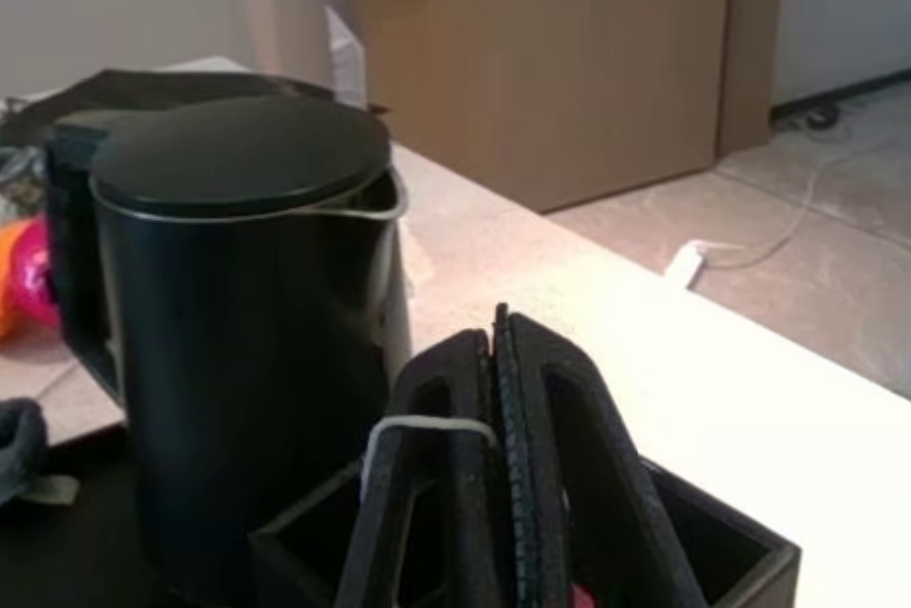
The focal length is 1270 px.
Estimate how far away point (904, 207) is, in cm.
277.9
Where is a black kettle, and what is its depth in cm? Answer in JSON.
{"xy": [223, 201], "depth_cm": 45.4}
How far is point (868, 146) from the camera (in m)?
3.080
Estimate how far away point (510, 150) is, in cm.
287.9
